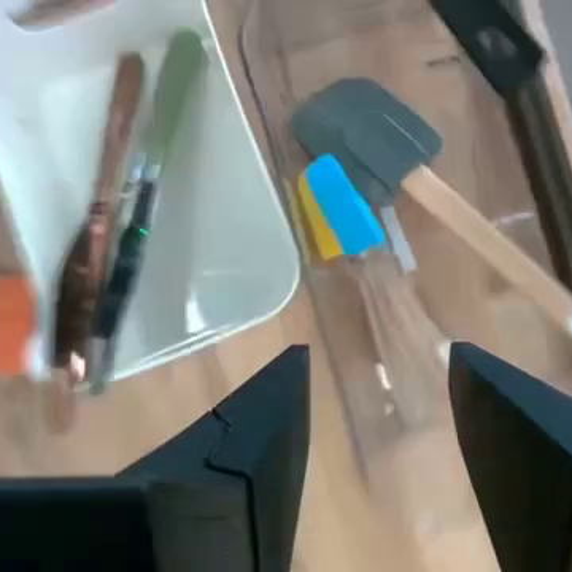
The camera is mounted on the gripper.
(1) Advance the TCP 70 mm along its approach direction: would it remain short of the wooden-handled spatula @ 502,261? Reply YES or NO.
Solution: YES
(2) can u tell if the wooden-handled spatula @ 502,261 is left or right of gripper
Solution: right
